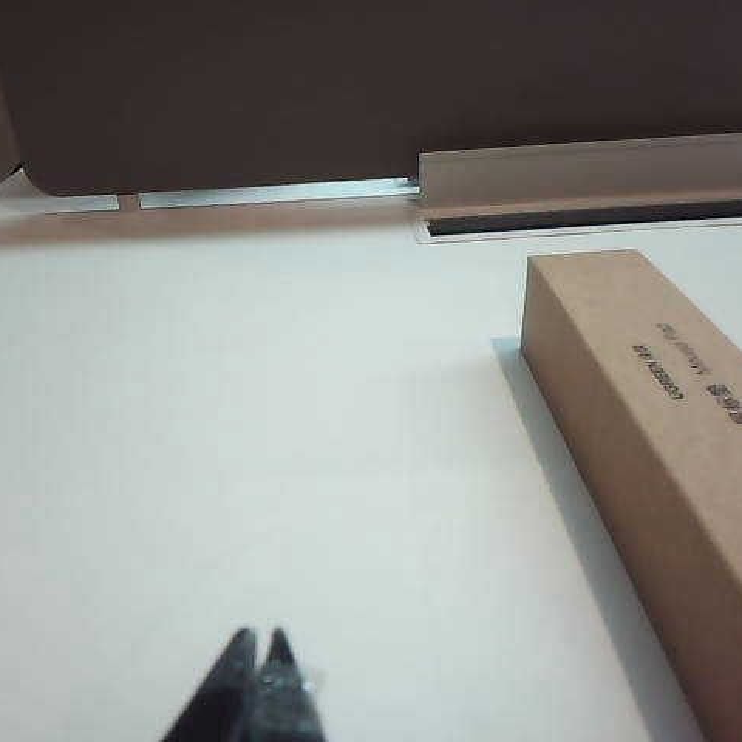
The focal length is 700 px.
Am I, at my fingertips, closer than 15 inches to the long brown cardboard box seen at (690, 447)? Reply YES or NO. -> YES
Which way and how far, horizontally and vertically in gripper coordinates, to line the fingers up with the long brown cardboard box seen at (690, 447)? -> 5.6 inches right; 2.8 inches down
